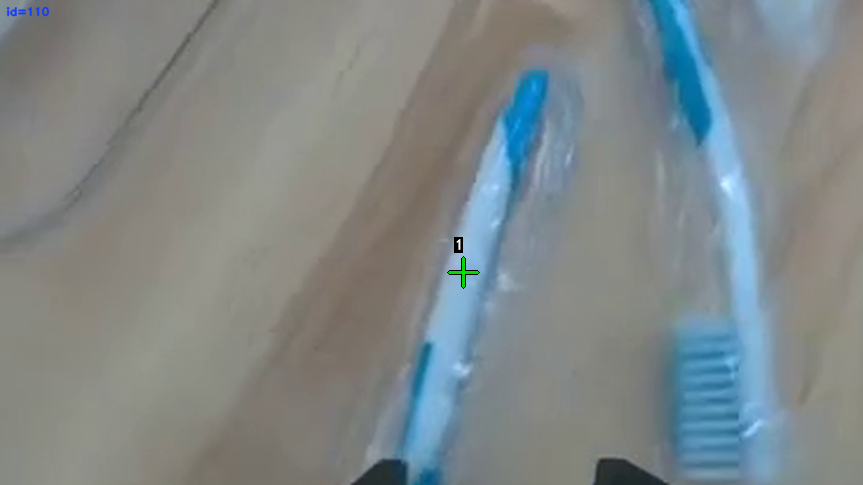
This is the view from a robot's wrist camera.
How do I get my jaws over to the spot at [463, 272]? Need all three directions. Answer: The fingertips need to go 0.7 cm to the left, 1.9 cm up and 4.5 cm forward.
